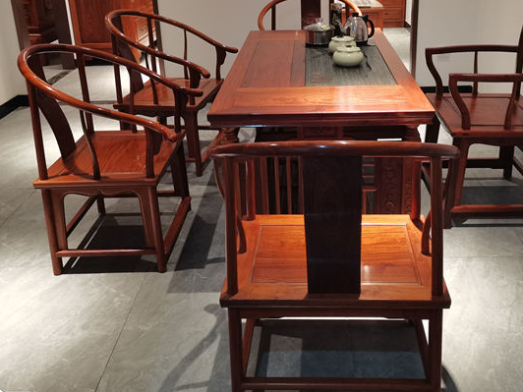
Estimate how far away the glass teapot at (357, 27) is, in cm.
298.2
